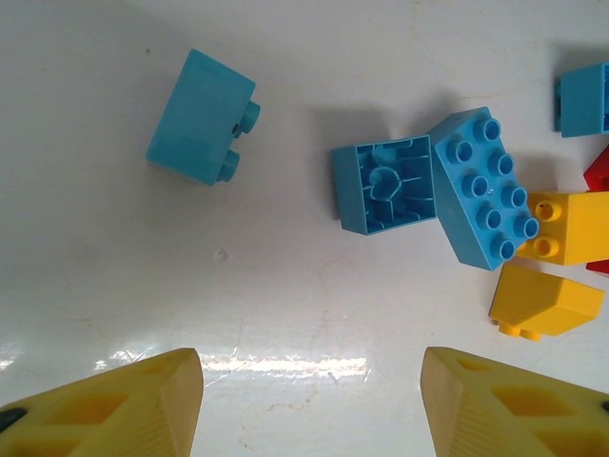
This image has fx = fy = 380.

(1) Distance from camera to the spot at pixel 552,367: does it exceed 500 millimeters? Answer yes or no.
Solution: No.
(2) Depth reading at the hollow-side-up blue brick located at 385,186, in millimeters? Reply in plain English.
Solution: That's 145 millimeters.
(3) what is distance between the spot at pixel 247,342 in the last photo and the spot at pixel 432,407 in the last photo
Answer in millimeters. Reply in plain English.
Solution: ~77 millimeters
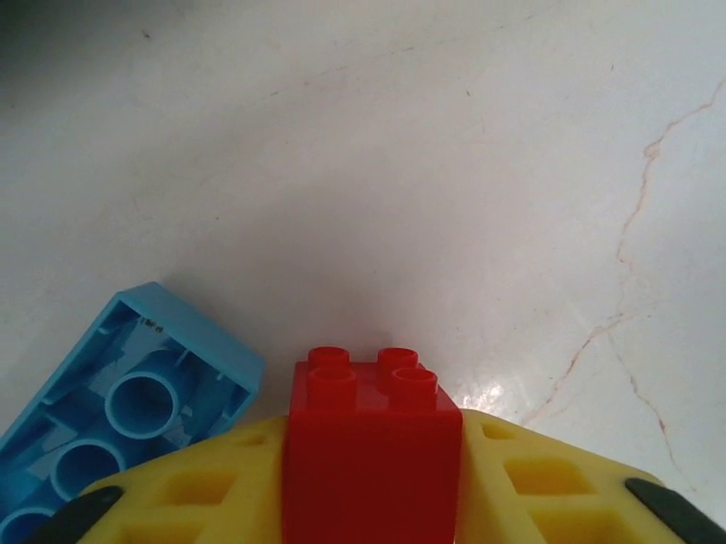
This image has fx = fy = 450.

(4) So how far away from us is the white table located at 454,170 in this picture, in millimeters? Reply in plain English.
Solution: Looks like 109 millimeters.
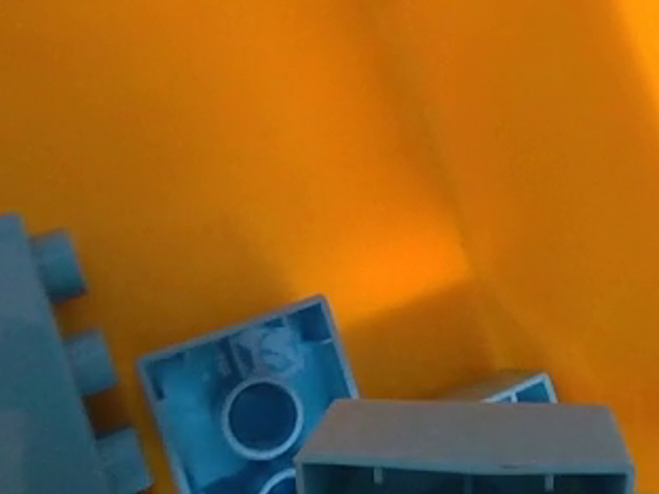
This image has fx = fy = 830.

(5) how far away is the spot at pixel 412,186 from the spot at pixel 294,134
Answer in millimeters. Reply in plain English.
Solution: Best guess: 26 millimeters.
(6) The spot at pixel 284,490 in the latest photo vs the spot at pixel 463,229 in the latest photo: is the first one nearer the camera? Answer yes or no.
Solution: Yes.
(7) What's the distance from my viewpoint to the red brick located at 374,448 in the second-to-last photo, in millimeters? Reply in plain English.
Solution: Looks like 76 millimeters.
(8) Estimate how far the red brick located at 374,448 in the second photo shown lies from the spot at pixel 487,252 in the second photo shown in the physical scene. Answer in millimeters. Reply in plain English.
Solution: I'd say 58 millimeters.
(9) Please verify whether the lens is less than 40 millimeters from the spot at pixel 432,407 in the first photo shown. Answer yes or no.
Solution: No.
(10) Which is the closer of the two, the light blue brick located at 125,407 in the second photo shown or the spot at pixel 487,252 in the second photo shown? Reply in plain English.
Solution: the light blue brick located at 125,407 in the second photo shown
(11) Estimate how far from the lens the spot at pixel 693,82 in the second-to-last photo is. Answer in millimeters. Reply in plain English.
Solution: Somewhere near 116 millimeters.
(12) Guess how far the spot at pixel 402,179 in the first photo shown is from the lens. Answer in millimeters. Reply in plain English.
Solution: About 145 millimeters.
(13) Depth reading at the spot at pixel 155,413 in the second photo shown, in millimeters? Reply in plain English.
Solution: Its depth is about 90 millimeters.
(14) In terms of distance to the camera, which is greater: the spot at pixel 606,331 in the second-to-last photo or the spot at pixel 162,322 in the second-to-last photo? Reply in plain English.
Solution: The spot at pixel 606,331 in the second-to-last photo is further away.
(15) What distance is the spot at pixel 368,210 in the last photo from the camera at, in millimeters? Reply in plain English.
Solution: Approximately 167 millimeters.
